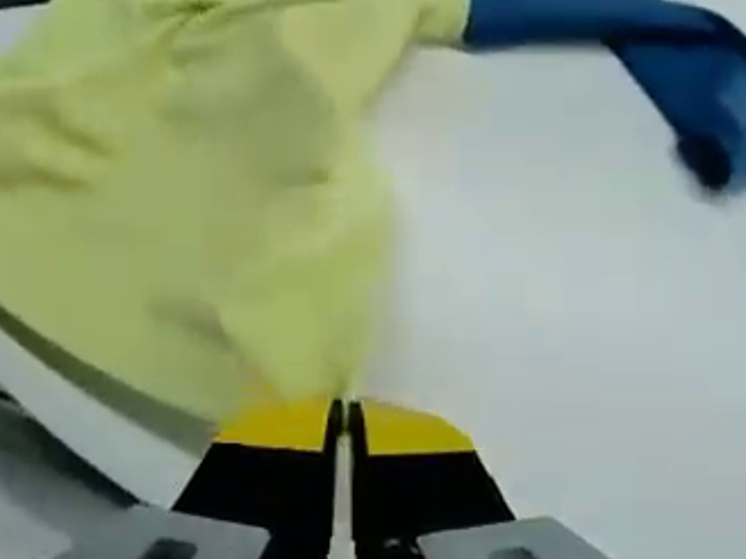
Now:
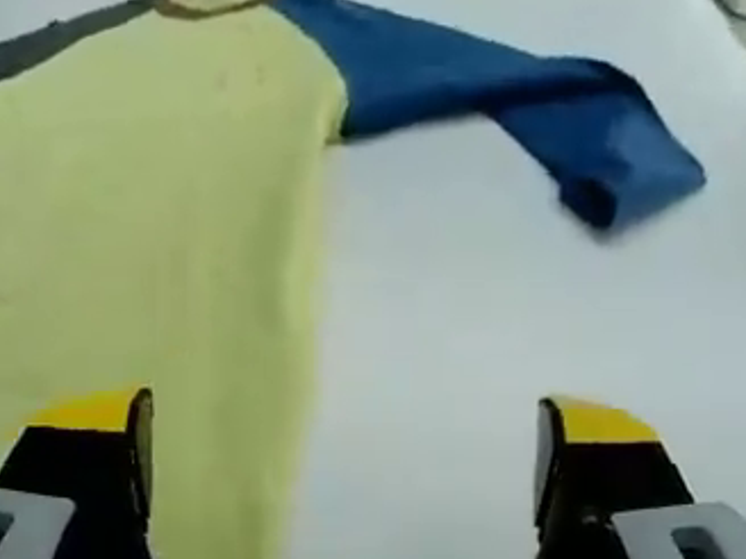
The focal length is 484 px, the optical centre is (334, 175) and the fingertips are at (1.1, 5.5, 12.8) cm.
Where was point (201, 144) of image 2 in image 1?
[317, 38]
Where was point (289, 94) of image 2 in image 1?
out of view
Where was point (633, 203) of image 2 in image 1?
[744, 167]
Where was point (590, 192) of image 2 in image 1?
[704, 147]
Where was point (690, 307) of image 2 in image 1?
out of view
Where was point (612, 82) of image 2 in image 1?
[729, 39]
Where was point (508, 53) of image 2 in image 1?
out of view
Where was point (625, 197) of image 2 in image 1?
[737, 158]
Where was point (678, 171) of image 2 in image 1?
out of view
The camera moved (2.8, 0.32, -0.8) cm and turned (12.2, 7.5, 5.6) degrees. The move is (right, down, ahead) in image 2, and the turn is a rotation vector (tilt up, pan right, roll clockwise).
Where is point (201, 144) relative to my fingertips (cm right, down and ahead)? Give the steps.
Match in image 1: (317, 38)
Lens distortion: too large to triangulate
Depth ~ 27.0 cm
Right of the camera ~ -7.7 cm
Down from the camera ~ -1.8 cm
Offset = (right, down, depth) - fingertips = (-7.7, -1.8, 27.0) - (1.1, 5.5, 12.8) = (-8.8, -7.3, 14.2) cm
Between the fingers? no
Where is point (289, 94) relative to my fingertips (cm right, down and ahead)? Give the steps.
Match in image 1: out of view, so can't triangulate
Depth ~ 28.9 cm
Right of the camera = (x - centre x) * depth / focal length = (289 - 334) * 28.9 / 484 = -2.7 cm
Down from the camera = (y - centre y) * depth / focal length = (94 - 175) * 28.9 / 484 = -4.8 cm
Offset = (right, down, depth) - fingertips = (-2.7, -4.8, 28.9) - (1.1, 5.5, 12.8) = (-3.8, -10.3, 16.1) cm
Between the fingers? no
